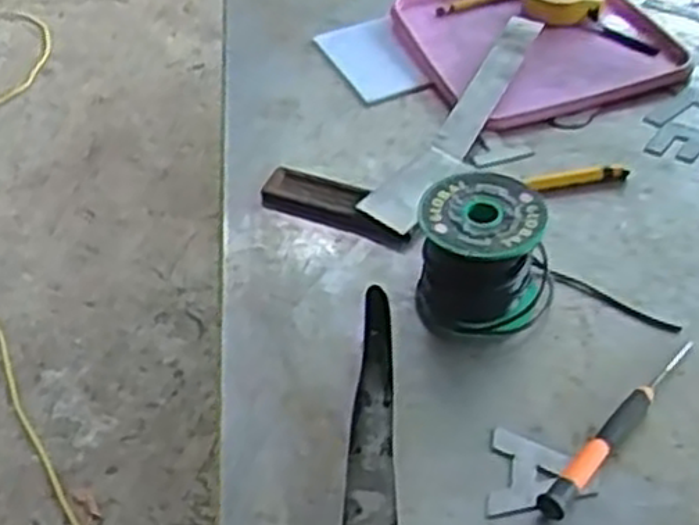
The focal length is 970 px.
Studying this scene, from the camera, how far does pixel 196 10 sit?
2.385 m

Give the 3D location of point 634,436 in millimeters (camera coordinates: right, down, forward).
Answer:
(148, 90, 503)

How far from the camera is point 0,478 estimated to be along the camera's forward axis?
1.421 meters

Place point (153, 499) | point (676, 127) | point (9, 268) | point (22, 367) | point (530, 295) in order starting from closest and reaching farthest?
point (530, 295) < point (676, 127) < point (153, 499) < point (22, 367) < point (9, 268)

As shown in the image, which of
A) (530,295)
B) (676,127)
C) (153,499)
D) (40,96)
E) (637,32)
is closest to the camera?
(530,295)

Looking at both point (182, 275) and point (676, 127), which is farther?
point (182, 275)

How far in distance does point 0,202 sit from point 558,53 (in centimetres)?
137.4

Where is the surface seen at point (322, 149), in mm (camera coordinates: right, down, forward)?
(-20, -81, 699)

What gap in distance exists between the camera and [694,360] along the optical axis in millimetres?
547

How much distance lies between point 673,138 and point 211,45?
1603 millimetres

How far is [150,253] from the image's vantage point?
1.735m

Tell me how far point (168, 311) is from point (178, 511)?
1.314ft

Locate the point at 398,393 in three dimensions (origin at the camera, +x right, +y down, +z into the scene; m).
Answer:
(0.027, 0.072, 0.531)

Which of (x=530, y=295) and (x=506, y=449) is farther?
(x=530, y=295)

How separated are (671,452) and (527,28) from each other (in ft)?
1.322

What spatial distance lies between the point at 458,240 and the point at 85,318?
1232mm

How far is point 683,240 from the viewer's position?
0.621 m

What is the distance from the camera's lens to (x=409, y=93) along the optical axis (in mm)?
748

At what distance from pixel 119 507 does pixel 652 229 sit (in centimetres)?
98.3

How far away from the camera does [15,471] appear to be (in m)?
1.421

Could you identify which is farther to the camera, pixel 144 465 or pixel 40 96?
pixel 40 96

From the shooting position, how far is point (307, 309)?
1.921 ft

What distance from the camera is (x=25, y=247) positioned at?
1786 millimetres
